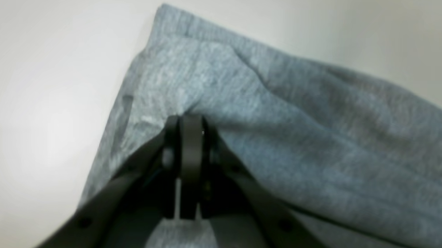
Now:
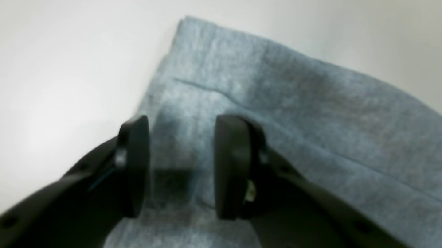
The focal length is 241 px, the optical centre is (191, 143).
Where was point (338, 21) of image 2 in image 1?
[316, 9]
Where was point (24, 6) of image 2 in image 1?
[5, 10]
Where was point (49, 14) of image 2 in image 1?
[29, 16]
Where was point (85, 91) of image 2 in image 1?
[65, 89]
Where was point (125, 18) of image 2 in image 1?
[102, 16]
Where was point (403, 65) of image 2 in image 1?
[388, 52]
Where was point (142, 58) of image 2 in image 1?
[120, 54]
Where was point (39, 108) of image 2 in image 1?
[21, 107]
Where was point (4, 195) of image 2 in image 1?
out of view
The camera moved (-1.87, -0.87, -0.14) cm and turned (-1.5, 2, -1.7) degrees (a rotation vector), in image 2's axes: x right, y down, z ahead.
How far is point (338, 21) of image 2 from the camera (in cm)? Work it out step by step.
In image 1: (316, 9)
Lens distortion: small
With the camera's turn undone = (316, 9) rotated by (1.5, -2, 1.7) degrees = (311, 7)
Disparity in x = 311 - 338 = -27 px
Pixels from centre = 311 - 191 = 120 px
Depth = (focal length * move right - pixels from centre * move ahead) / disparity = (241 * (-1.87) - 120 * (-0.14)) / (-27) = (-450.67 - (-16.8)) / (-27) = -433.87 / (-27) = 16.1 cm
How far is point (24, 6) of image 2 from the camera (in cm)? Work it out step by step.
In image 1: (5, 10)
Lens distortion: small
With the camera's turn undone = (5, 10) rotated by (1.5, -2, 1.7) degrees = (-8, -8)
Disparity in x = -8 - 24 = -32 px
Pixels from centre = -8 - 191 = -199 px
Depth = (focal length * move right - pixels from centre * move ahead) / disparity = (241 * (-1.87) - (-199) * (-0.14)) / (-32) = (-450.67 - 27.86) / (-32) = -478.53 / (-32) = 15.0 cm
